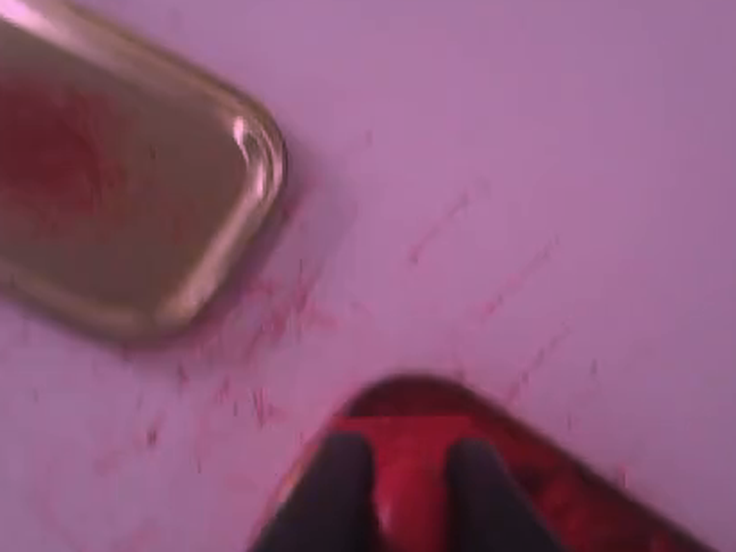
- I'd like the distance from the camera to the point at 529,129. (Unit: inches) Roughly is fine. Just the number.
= 11
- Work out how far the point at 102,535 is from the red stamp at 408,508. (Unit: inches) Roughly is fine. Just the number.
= 6
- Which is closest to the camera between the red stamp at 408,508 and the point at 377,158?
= red stamp at 408,508
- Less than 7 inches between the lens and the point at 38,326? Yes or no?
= no
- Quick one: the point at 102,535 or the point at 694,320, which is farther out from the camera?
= point at 694,320
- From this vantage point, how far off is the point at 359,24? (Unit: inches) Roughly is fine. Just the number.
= 11
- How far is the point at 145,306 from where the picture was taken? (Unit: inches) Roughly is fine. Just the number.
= 10
